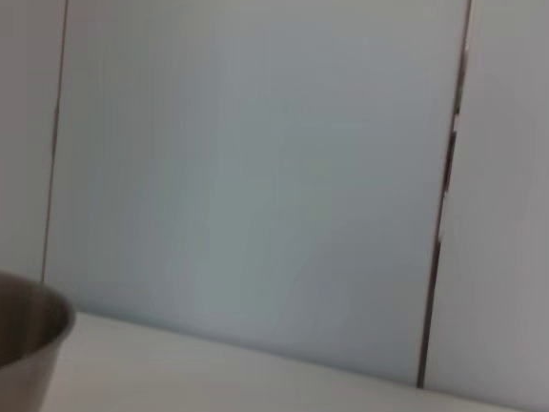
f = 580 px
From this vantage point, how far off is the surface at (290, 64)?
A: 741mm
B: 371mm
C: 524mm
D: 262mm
C: 524mm

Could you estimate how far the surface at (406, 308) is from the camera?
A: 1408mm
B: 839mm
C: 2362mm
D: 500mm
D: 500mm

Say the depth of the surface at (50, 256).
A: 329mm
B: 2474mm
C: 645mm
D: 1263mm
C: 645mm

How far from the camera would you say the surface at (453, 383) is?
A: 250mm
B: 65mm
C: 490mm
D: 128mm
C: 490mm

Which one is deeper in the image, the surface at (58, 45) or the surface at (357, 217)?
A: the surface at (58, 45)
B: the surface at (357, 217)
A: the surface at (58, 45)

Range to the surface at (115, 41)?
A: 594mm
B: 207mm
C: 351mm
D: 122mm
A: 594mm

